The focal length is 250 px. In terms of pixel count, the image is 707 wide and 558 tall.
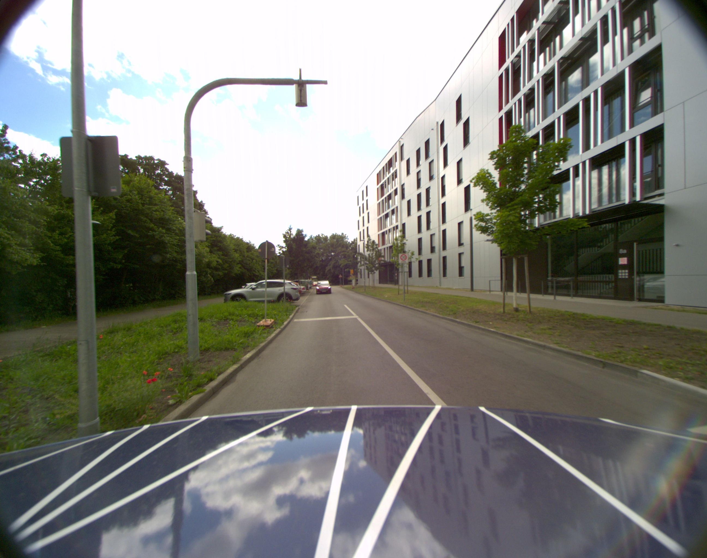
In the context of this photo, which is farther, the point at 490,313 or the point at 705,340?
the point at 490,313

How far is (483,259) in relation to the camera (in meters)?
19.0

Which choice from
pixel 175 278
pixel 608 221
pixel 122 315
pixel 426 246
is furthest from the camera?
pixel 426 246

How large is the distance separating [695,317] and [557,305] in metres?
3.55

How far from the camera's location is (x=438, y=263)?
90.7ft

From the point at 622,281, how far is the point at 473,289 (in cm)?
849

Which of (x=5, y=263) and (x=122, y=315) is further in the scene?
(x=122, y=315)

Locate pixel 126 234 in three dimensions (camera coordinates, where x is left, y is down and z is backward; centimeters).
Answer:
(1155, -238, -1255)

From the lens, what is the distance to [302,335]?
782 centimetres

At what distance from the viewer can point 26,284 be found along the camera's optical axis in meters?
8.90

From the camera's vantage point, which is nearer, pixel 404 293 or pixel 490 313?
pixel 490 313

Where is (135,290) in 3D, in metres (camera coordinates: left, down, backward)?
(14.53, 0.60, -16.47)

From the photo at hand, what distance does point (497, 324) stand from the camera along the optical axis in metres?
7.59

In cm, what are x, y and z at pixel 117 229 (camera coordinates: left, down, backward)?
(1188, -260, -1244)

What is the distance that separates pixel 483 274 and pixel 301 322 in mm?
14964

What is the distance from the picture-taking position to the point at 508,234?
24.7 ft

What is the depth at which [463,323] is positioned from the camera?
8108mm

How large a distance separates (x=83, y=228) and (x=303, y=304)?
11415 mm

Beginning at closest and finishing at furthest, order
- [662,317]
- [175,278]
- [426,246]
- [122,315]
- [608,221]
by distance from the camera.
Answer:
1. [662,317]
2. [608,221]
3. [122,315]
4. [175,278]
5. [426,246]

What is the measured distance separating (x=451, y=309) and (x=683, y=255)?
7293mm

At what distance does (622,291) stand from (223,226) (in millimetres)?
30441

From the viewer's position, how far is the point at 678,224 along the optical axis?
8.12m

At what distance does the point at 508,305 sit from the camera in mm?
10799
